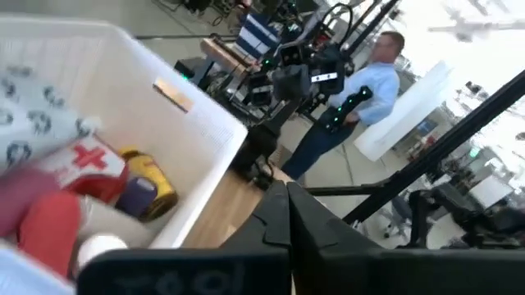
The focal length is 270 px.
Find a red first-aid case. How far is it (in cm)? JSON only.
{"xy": [88, 168], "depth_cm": 37.8}
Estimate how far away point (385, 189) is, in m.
0.73
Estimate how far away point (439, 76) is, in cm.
436.0
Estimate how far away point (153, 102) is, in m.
0.46
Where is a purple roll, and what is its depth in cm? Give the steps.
Position in the image: (137, 197)
Edges: (124, 189), (150, 204)
Apparent size = √((150 - 124)² + (204 - 189)²) = 30 px
Real size ≈ 4.2 cm
Depth = focal length · real size / apparent size = 270 · 4.2 / 30 = 37.8 cm
